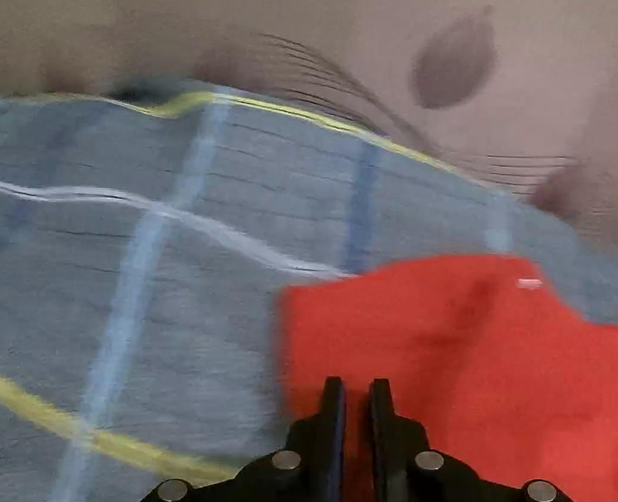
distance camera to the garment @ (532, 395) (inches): 5.2
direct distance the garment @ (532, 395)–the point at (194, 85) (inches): 11.0
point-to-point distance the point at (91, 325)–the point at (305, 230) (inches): 4.6
